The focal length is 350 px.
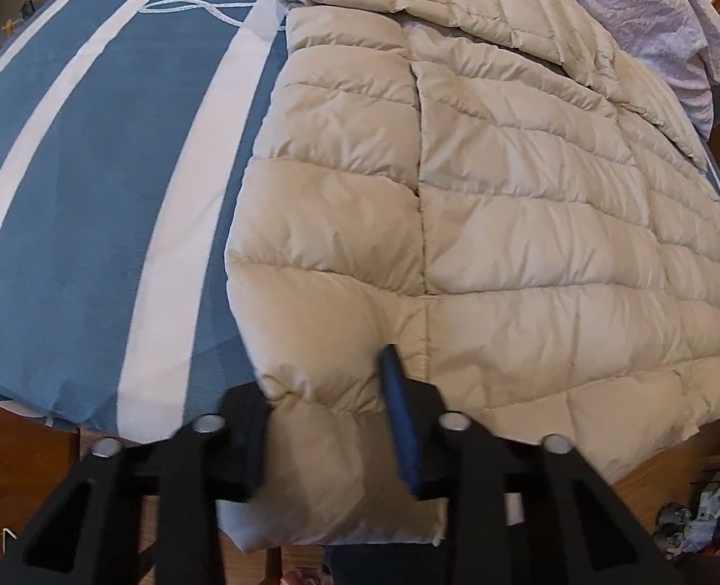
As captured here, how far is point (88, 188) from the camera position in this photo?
0.435 feet

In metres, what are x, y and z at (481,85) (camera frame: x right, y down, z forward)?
(0.077, -0.125, 0.180)

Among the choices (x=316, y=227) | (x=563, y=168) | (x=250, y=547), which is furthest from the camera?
(x=563, y=168)

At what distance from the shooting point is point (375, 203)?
0.444ft

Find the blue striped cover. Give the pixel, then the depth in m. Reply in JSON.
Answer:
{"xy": [68, 218], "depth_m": 0.126}

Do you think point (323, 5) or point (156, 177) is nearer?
point (156, 177)

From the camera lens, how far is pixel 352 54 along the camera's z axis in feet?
0.521

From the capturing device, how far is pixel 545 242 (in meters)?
0.146

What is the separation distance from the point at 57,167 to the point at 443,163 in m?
0.207

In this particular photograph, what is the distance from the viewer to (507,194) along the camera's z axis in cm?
15.3

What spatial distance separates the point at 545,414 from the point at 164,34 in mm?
324

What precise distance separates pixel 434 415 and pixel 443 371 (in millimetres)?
45

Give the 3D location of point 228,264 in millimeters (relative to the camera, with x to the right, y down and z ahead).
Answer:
(-45, -9, 114)

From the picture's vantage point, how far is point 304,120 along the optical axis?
0.455 feet

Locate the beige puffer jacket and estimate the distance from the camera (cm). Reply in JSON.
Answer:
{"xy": [476, 218], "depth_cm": 14.7}

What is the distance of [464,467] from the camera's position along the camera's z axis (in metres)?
0.067

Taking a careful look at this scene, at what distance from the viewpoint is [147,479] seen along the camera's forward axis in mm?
62

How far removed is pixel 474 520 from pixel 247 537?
71 mm

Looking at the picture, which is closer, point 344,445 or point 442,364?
point 344,445
